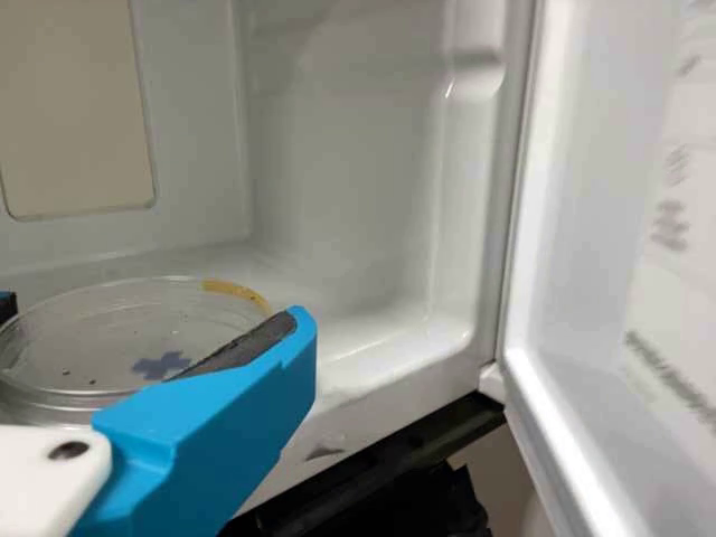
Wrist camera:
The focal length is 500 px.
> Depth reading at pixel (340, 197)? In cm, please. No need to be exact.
34
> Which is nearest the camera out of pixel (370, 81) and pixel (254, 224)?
pixel (370, 81)
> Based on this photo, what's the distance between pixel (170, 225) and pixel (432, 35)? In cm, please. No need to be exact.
26
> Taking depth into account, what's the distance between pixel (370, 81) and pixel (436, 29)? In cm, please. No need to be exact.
6
